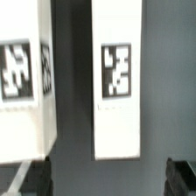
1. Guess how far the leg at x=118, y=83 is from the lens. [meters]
0.089 meters.
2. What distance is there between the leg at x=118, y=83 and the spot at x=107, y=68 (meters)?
0.009 meters.
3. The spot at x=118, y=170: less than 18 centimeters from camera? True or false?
True.
